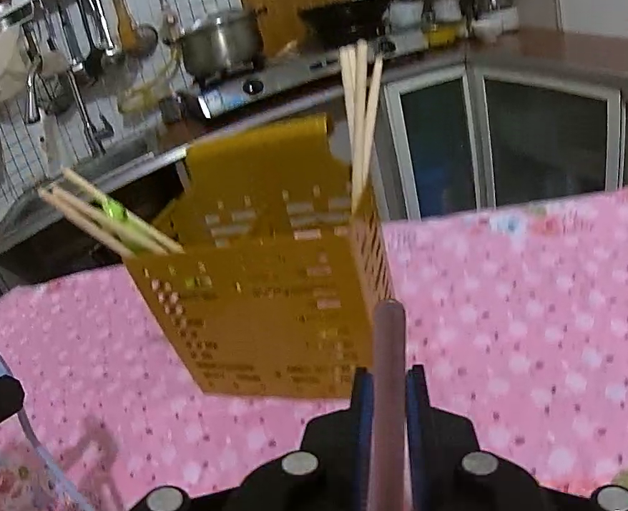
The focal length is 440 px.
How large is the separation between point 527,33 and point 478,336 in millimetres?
1555

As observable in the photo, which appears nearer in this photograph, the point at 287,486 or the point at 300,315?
the point at 287,486

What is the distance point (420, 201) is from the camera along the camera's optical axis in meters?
1.399

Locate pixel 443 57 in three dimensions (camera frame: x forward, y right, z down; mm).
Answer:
(1196, 371, -603)

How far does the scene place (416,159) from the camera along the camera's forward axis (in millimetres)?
1322

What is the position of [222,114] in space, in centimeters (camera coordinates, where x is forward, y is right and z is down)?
(116.6, -26.2, -38.8)

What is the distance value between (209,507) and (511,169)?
1.438 meters

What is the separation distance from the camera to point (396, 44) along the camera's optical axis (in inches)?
46.80

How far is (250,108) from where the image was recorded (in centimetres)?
111.8

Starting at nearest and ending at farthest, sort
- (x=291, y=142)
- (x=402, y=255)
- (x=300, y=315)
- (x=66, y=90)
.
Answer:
(x=300, y=315), (x=291, y=142), (x=402, y=255), (x=66, y=90)

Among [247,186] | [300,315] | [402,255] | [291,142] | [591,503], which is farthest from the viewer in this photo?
[402,255]

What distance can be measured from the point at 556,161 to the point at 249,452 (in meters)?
1.186

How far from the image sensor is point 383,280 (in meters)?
0.283

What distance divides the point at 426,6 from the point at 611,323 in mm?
1722

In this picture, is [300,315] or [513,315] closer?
[300,315]

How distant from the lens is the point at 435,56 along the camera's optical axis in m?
1.223

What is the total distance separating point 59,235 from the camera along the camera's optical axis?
105.0cm

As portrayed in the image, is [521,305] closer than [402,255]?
Yes

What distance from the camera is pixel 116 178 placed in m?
0.984

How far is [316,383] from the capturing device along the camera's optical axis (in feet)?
0.933

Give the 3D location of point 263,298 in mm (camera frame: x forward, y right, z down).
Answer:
(251, -29, 25)

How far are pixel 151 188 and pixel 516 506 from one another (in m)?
1.198

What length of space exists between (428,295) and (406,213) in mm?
1076
